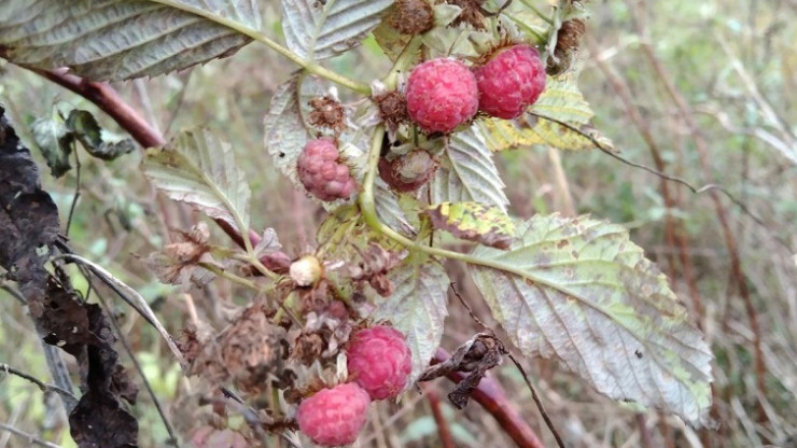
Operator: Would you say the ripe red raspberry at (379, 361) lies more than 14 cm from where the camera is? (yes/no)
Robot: Yes
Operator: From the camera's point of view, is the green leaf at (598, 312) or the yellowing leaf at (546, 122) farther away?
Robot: yellowing leaf
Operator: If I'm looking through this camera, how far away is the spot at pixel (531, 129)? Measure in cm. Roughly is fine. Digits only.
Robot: 34
